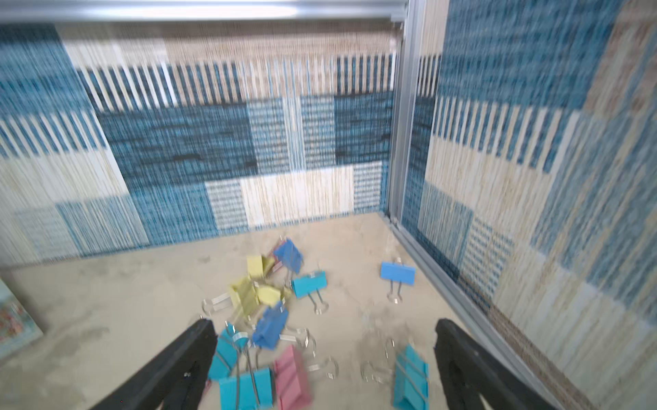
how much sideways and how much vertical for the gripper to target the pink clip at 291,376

Roughly 3.7 centimeters left and 17.8 centimeters down.

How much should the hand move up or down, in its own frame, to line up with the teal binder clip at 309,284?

You'd move 17.7 centimeters down.

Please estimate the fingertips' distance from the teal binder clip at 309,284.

Distance is 27.2 centimeters.

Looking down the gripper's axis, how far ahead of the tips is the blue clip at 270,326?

I'd say 13.4 centimeters.

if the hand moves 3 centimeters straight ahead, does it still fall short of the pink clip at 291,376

yes

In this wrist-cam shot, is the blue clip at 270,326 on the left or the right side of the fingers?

From what I can see, left.

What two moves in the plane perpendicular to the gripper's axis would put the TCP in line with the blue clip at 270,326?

You'd move 7.1 centimeters left and 17.5 centimeters down.

